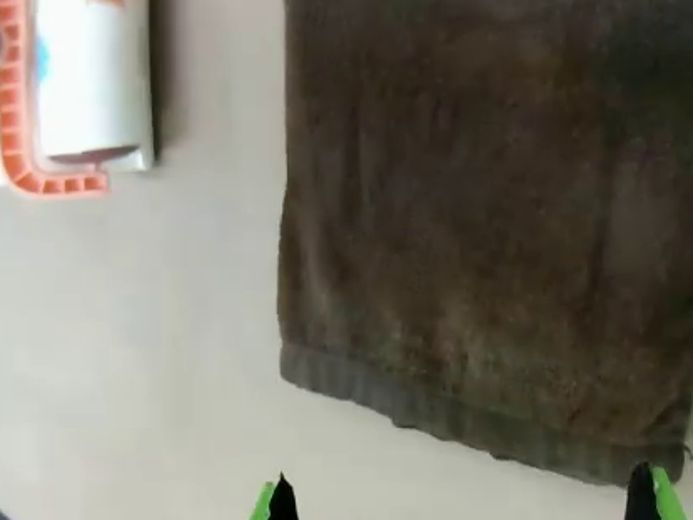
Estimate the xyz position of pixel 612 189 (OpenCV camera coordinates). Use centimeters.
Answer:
(7.6, -2.1, 16.3)

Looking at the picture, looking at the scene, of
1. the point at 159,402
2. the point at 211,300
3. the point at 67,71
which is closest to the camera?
the point at 67,71

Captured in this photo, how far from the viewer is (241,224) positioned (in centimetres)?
25.1

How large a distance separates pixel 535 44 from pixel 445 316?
91 millimetres

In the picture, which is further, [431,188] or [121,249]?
[121,249]

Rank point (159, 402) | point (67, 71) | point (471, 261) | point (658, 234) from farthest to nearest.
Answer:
point (159, 402) → point (67, 71) → point (471, 261) → point (658, 234)

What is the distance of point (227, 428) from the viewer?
28.3cm

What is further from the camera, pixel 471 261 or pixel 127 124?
pixel 127 124

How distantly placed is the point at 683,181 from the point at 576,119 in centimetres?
3.5

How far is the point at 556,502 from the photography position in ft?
0.650

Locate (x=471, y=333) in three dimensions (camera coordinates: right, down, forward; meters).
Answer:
(0.041, 0.023, 0.194)

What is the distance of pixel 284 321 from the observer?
241 mm

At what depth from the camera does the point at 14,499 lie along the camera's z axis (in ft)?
1.572

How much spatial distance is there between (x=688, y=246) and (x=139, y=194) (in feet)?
0.776

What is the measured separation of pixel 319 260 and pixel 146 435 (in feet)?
0.574

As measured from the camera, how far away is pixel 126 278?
30.2 centimetres

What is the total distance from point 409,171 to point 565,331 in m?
0.071

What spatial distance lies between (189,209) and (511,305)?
150mm

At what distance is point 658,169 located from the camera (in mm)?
155

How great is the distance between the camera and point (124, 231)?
0.968ft

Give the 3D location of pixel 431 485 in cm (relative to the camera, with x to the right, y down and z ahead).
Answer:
(3.4, 8.8, 22.6)

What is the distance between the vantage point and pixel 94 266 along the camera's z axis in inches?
12.44
